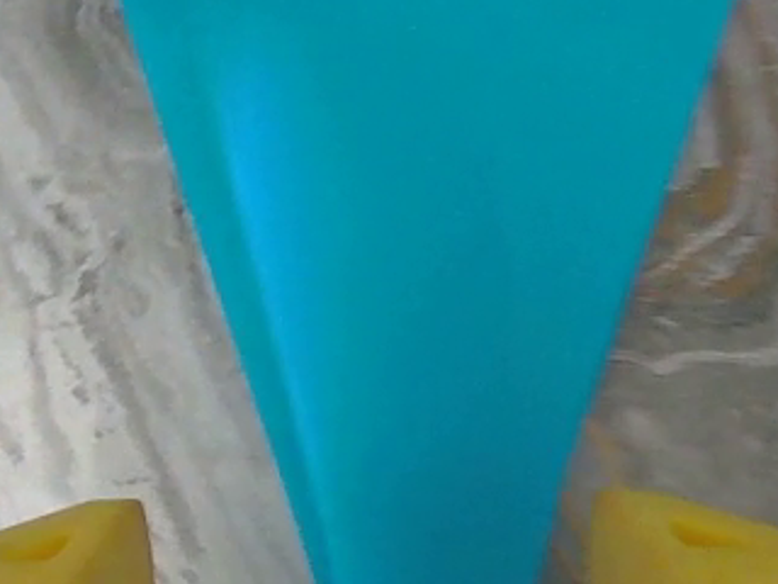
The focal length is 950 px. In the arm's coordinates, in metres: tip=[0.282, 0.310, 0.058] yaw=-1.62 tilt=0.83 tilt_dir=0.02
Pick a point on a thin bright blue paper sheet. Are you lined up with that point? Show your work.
Thin bright blue paper sheet: pixel (431, 32)
Spot straight below the gripper: (385, 545)
Gap right in the image ≈ 0.008 m
Gap up in the image ≈ 0.061 m
Image right, in the arm's axes = (cos(yaw), sin(yaw)) = (cos(-1.62), sin(-1.62)) = (-0.049, -0.999)
Image up, in the arm's axes = (-sin(yaw), cos(yaw)) = (0.999, -0.049)
Move = gap right × image right + gap up × image up = 0.008 × (-0.049, -0.999) + 0.061 × (0.999, -0.049) = (0.061, -0.011) m
New position = tip + move = (0.282, 0.310) + (0.061, -0.011) = (0.343, 0.299) m
Distance to move = √(0.061² + (-0.011)²) = 0.062 m
Lined up (within 0.02 m)? 0.062 ≥ 0.02, so no
